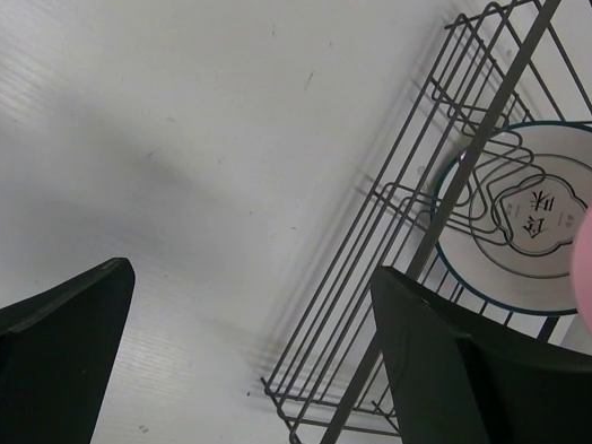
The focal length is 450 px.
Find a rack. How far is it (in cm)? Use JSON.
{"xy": [477, 86], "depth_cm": 44.5}
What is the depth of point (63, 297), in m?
0.105
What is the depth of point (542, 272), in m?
0.381
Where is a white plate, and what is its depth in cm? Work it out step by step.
Pixel: (522, 205)
Edge pixels: (496, 305), (564, 123)
Size in the image = sqrt((564 - 496)^2 + (305 - 123)^2) = 194 px
True size ≈ 17.6 cm
Depth = focal length * true size / size in the image = 450 * 17.6 / 194 = 40.8 cm
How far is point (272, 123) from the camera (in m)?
0.325
